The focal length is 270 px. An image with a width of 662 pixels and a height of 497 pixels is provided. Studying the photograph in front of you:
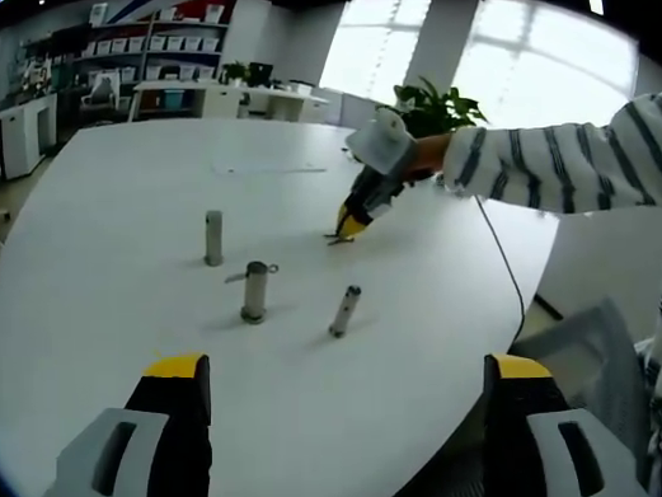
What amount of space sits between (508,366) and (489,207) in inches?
39.08

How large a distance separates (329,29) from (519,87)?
11.225 feet

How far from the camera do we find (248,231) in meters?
0.38

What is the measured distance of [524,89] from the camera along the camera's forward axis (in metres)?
1.64

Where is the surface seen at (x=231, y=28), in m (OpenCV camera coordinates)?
(-1.980, -4.212, 3.613)

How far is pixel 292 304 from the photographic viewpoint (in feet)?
0.96

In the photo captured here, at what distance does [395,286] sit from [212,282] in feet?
0.79

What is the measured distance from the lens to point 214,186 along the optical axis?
0.47 meters

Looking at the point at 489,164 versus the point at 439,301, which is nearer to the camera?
the point at 489,164

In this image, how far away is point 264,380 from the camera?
0.21 m

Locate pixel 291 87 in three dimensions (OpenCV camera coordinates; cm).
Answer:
(-60.1, -236.7, 340.9)

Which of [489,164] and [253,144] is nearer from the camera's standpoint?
[489,164]

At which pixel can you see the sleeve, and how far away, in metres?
(553, 159), 0.213 metres

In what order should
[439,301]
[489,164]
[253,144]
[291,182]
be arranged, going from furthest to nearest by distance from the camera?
1. [253,144]
2. [291,182]
3. [439,301]
4. [489,164]

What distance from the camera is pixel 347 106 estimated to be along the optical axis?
5.315ft

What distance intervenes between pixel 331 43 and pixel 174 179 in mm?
4542

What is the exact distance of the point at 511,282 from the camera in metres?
0.46

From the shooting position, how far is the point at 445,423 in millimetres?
203
